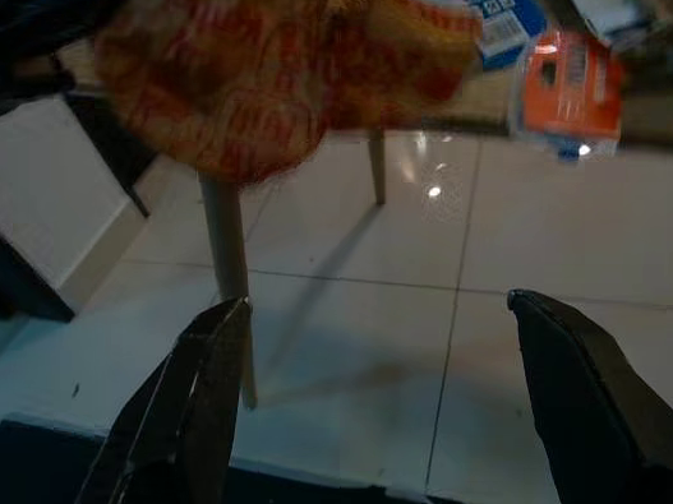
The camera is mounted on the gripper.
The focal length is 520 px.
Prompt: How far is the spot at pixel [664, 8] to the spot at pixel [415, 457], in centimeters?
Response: 77.5 cm

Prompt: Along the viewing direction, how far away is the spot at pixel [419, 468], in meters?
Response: 0.863 m

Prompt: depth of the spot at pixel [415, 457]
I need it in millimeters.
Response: 875 mm

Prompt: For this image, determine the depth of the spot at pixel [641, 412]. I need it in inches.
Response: 2.9 in

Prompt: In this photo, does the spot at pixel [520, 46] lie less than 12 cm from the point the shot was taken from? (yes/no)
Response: no

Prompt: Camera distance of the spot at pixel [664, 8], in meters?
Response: 0.261 m

